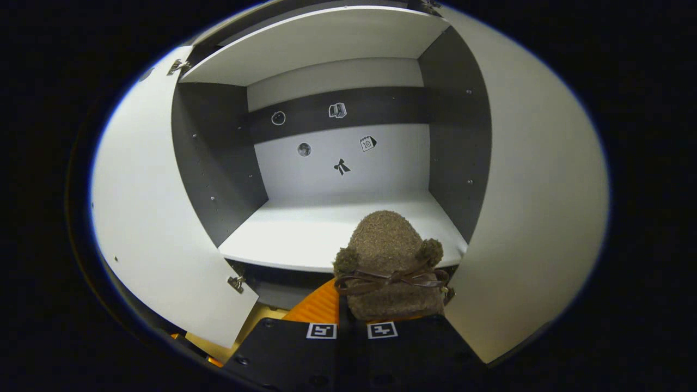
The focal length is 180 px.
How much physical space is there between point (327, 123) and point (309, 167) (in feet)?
0.49

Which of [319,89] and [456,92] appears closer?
[456,92]

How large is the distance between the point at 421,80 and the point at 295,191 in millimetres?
517

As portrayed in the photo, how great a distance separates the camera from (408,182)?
1.536 ft

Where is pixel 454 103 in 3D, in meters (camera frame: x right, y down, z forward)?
(0.183, -0.192, 0.216)

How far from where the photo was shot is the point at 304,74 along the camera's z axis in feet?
1.11

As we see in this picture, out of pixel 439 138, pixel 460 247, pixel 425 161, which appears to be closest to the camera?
pixel 460 247

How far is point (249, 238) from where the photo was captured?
12.97 inches

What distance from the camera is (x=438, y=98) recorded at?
277 millimetres

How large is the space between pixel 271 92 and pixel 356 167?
14.11 inches

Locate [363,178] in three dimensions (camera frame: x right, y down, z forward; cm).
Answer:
(3.8, -6.8, 47.9)

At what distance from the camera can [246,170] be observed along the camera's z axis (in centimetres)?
42.4

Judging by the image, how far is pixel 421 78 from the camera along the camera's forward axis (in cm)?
31.6

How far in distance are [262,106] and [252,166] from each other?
0.680 feet

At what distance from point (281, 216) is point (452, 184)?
407 millimetres

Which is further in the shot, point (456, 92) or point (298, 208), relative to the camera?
point (298, 208)

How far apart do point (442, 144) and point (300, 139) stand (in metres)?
0.36

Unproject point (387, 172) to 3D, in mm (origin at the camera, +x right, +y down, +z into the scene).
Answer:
(104, -85, 463)

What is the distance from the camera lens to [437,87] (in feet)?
0.85

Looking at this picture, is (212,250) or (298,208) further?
(298,208)

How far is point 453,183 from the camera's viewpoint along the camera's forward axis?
0.977 feet

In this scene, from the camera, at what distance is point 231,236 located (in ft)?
1.11

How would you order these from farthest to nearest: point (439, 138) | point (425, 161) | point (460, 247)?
1. point (425, 161)
2. point (439, 138)
3. point (460, 247)
